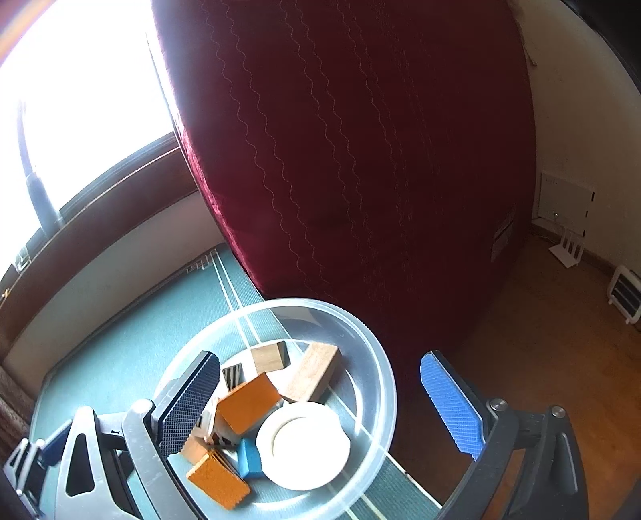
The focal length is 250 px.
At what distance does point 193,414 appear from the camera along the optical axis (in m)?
0.078

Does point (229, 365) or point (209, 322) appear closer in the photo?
point (229, 365)

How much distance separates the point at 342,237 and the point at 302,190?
0.100 m

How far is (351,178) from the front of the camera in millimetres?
337

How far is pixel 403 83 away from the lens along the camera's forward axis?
11.99 inches

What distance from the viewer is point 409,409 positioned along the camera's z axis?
2.521ft

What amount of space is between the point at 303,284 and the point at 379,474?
0.946ft

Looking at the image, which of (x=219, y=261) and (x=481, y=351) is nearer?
(x=219, y=261)

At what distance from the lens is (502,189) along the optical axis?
65.5 cm

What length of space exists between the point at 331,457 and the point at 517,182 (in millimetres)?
1177

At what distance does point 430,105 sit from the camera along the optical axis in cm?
35.0

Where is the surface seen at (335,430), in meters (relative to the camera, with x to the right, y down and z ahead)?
(0.009, 0.099, 0.142)

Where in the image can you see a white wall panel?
[565, 200]

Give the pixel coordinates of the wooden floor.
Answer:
(561,360)

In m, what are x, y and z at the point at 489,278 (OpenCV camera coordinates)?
(0.662, -0.012, 0.816)

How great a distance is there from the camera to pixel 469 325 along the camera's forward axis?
867 millimetres

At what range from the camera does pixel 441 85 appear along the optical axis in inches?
13.61

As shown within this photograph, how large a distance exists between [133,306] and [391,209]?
0.595 metres

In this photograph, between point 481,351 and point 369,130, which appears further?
point 481,351
